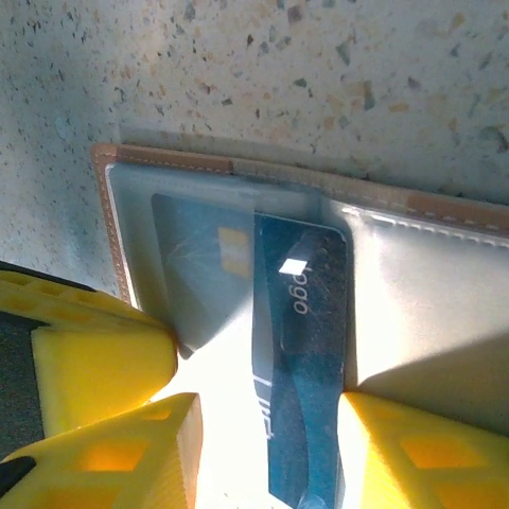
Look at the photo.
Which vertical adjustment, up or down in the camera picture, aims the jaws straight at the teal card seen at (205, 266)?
up
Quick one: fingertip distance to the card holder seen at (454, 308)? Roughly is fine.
approximately 0.05 m
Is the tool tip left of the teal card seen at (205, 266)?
no
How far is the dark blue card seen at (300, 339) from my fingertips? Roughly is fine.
approximately 0.02 m
